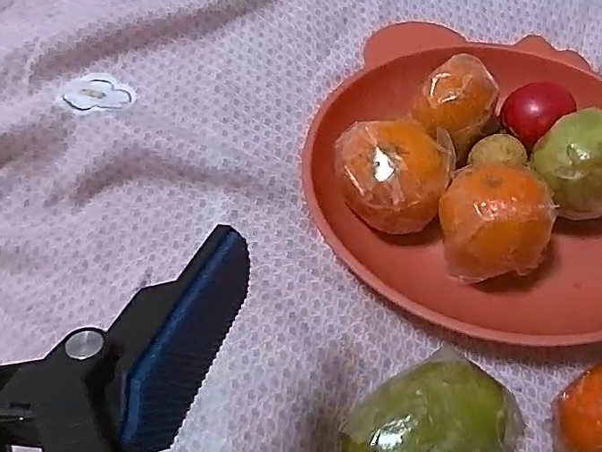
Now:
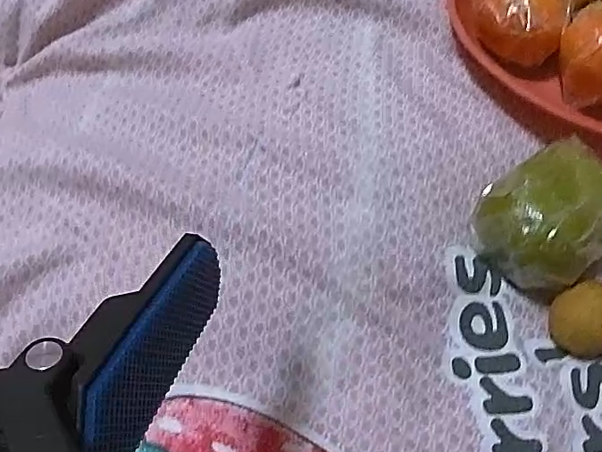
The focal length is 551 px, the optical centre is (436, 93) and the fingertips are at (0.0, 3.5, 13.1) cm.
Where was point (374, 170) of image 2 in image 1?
[227, 394]
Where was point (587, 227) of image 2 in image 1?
out of view
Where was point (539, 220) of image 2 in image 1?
out of view
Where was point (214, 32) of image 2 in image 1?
[63, 213]
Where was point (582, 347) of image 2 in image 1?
out of view
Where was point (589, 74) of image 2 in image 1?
[471, 258]
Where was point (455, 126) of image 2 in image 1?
[316, 329]
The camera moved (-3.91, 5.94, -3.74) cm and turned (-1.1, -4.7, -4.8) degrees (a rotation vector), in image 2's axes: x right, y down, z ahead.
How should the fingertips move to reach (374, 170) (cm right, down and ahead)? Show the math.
Same point in image 1: (227, 394)
Lens distortion: too large to triangulate
Depth by eye: about 19.0 cm
Right of the camera = (x - centre x) * depth / focal length = (374 - 436) * 19.0 / 551 = -2.1 cm
Down from the camera = (y - centre y) * depth / focal length = (170 - 93) * 19.0 / 551 = 2.7 cm
From the fingertips = (right, down, depth) - fingertips = (-2.1, 2.7, 19.0) - (0.0, 3.5, 13.1) = (-2.1, -0.8, 5.9) cm
Between the fingers? no
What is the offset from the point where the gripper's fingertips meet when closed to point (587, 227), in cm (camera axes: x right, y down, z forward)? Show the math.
Same point in image 1: out of view, so can't triangulate
Depth by eye: about 16.4 cm
Right of the camera: about 4.7 cm
Down from the camera: about 4.2 cm
From the fingertips = (right, down, depth) - fingertips = (4.7, 4.2, 16.4) - (0.0, 3.5, 13.1) = (4.7, 0.7, 3.3) cm
Between the fingers? no
